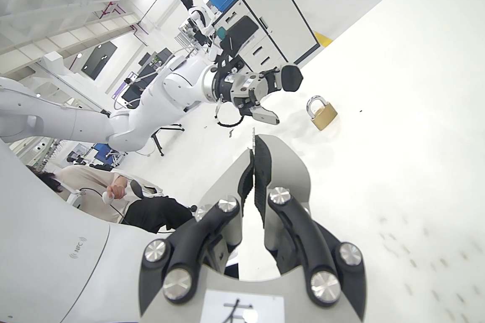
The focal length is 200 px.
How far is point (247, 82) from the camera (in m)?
0.37
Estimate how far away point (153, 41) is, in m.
5.32
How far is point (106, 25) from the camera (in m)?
4.77
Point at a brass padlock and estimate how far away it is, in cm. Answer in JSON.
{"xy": [326, 113], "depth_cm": 35.8}
